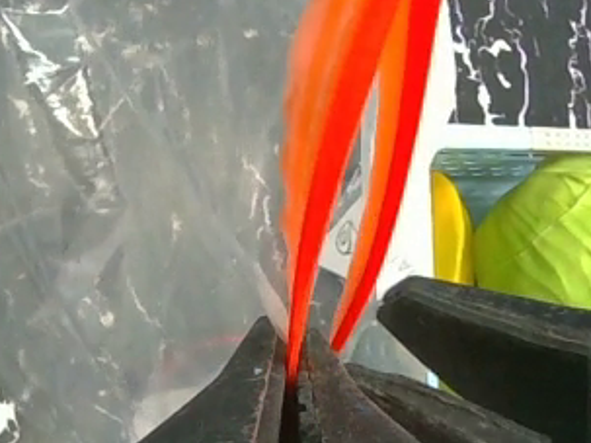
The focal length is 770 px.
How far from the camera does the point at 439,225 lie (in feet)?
1.230

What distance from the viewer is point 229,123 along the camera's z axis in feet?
1.201

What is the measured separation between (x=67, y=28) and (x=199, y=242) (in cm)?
11.4

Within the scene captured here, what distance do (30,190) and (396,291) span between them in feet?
0.728

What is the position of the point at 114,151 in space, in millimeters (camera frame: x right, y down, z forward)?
(-83, -32, 351)

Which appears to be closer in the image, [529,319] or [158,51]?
[529,319]

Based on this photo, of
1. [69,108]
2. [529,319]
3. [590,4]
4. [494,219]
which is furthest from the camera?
[590,4]

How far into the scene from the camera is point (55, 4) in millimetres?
346

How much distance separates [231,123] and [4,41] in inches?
4.20

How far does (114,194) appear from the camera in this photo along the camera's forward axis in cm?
35.1

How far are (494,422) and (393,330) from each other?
40 millimetres

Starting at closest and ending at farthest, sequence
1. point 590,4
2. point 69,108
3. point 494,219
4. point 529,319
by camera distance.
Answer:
point 529,319 → point 69,108 → point 494,219 → point 590,4

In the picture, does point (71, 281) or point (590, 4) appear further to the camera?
point (590, 4)

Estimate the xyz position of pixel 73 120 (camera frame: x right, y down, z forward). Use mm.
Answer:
(-100, -46, 346)

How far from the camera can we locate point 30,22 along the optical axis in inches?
13.48

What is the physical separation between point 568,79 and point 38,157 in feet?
1.091

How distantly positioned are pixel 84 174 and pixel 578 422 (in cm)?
25.1

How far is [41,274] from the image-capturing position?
344 mm

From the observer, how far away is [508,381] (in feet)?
0.553

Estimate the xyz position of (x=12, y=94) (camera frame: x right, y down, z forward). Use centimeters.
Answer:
(-12.5, -5.6, 34.0)

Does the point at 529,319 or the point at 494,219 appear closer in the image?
the point at 529,319

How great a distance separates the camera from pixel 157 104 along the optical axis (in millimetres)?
358

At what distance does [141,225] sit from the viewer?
0.353 m
